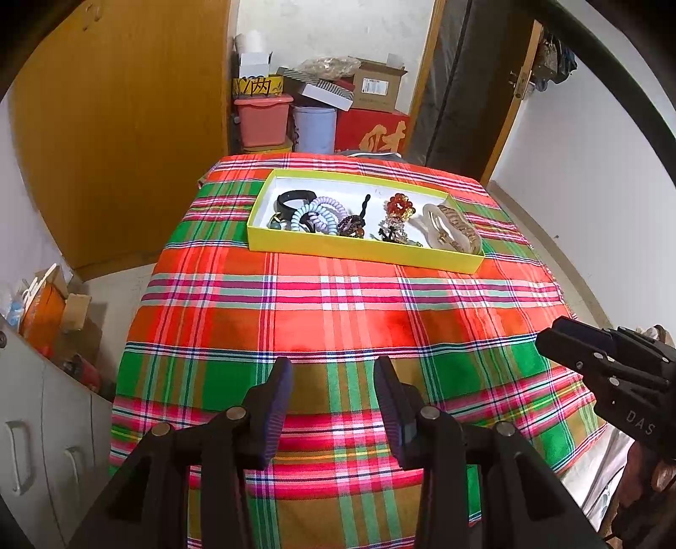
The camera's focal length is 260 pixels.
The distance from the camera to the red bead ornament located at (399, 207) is 0.343 m.
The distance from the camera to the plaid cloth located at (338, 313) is 0.241 m.
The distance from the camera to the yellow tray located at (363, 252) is 0.276 m.
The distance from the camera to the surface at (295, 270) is 0.268 m.
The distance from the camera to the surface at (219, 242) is 0.279 m.
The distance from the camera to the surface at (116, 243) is 0.712 m.
